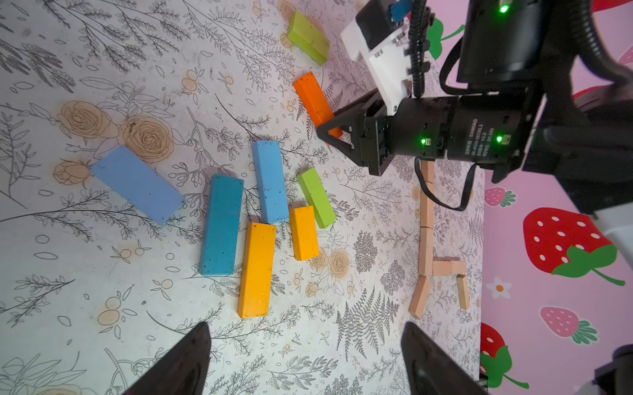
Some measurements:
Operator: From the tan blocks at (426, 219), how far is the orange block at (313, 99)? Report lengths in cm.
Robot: 32.7 cm.
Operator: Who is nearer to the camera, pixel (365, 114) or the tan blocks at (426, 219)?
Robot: Pixel (365, 114).
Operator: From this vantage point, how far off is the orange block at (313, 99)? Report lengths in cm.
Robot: 28.7 cm.
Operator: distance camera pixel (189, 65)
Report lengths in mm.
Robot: 214 mm.
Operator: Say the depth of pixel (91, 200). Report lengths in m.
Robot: 0.168 m.
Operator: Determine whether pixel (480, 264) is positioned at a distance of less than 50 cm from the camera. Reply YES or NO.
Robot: NO.
